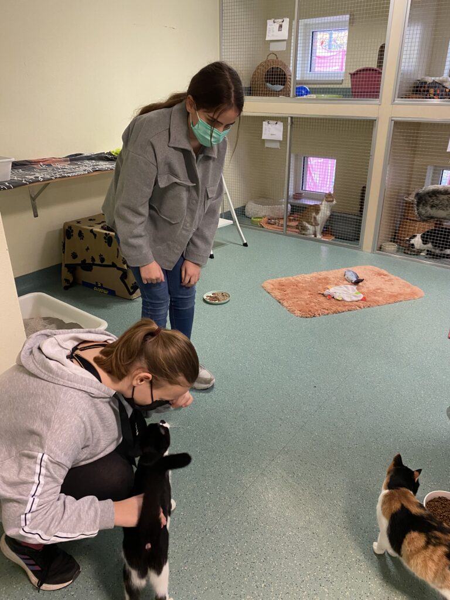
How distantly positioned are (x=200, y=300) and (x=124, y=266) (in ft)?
1.61

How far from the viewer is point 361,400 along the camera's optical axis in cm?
179

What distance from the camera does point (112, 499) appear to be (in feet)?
3.41

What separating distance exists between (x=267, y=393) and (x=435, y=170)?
269cm

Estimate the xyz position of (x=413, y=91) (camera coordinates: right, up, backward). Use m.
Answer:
(1.35, 1.50, -3.09)

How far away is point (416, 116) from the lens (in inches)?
113

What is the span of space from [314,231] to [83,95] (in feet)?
6.75

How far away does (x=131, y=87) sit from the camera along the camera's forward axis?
3029mm

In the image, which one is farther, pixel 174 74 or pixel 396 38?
pixel 174 74

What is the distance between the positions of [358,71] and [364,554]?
120 inches

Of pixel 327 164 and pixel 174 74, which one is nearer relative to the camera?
pixel 174 74

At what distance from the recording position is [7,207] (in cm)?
251

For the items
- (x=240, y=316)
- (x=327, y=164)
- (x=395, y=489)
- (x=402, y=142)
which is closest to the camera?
(x=395, y=489)

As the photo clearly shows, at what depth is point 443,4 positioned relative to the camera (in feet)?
10.1

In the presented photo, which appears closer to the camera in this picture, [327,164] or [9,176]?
[9,176]

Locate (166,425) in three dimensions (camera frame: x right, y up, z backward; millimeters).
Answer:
(-154, -330, -1139)

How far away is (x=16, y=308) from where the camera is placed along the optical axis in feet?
4.53

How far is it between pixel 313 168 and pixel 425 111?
140 centimetres

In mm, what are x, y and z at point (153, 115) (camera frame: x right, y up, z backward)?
(-212, 550, -1283)

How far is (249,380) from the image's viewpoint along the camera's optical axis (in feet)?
6.28

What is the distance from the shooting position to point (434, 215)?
277 centimetres

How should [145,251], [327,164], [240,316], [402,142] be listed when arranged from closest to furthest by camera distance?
[145,251]
[240,316]
[402,142]
[327,164]

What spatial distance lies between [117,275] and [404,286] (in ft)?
5.97
